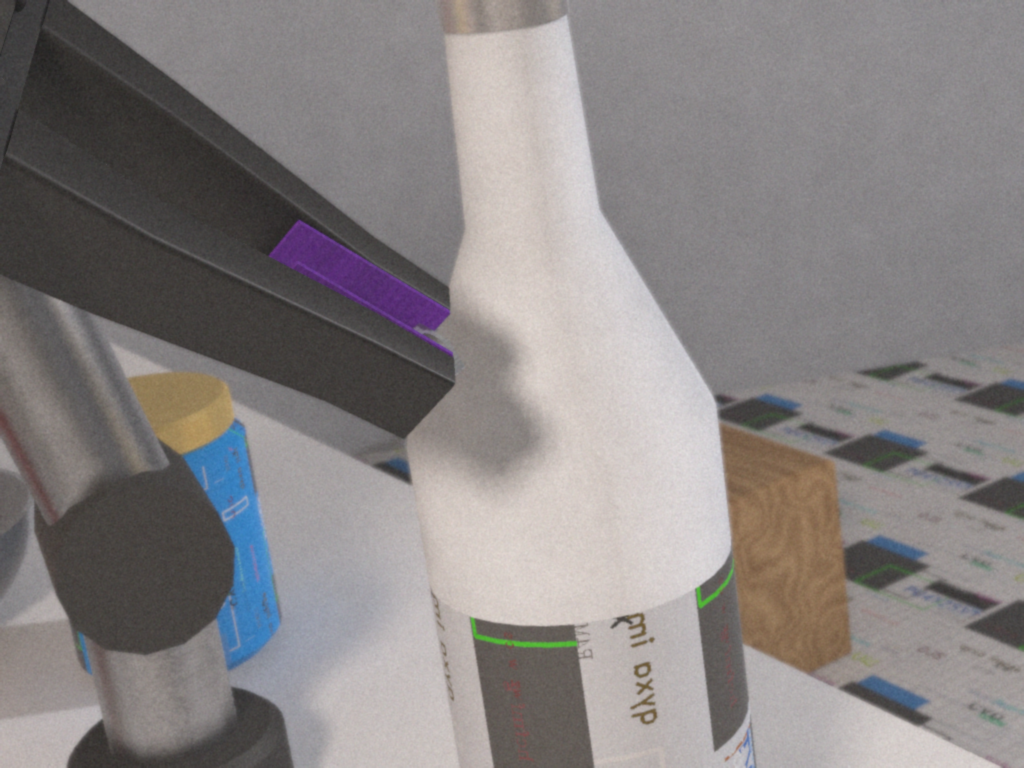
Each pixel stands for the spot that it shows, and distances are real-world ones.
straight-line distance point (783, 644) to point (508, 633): 1.95m
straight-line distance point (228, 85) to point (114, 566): 2.61m
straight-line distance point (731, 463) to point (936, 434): 0.83m
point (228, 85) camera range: 3.13m
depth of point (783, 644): 2.34m
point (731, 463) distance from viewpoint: 2.36m
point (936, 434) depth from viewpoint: 3.08m
